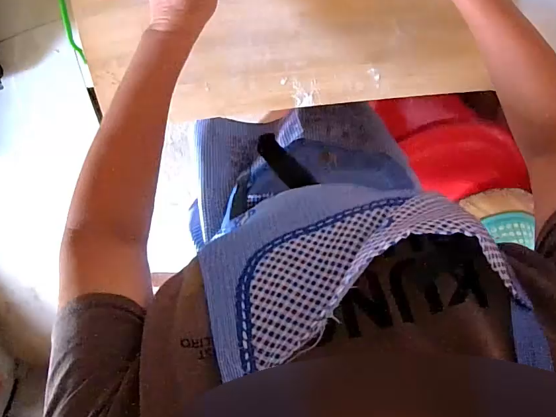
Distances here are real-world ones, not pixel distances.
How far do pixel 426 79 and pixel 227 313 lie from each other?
0.41 m

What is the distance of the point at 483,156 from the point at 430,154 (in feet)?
0.52

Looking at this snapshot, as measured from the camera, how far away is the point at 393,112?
1.12 m

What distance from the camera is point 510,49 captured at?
305mm

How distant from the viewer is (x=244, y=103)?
521 mm

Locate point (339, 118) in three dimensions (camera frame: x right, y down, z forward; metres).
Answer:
(0.105, -0.157, 0.693)

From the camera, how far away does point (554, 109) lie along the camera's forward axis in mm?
280

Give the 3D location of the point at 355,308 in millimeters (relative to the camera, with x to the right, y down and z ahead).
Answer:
(48, 64, 251)

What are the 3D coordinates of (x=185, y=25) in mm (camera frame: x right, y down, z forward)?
(-89, -166, 344)

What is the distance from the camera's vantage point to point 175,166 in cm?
152.3

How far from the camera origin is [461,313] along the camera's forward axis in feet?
0.73

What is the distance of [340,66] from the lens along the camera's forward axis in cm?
48.9

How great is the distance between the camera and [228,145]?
2.350 ft

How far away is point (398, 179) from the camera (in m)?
0.56
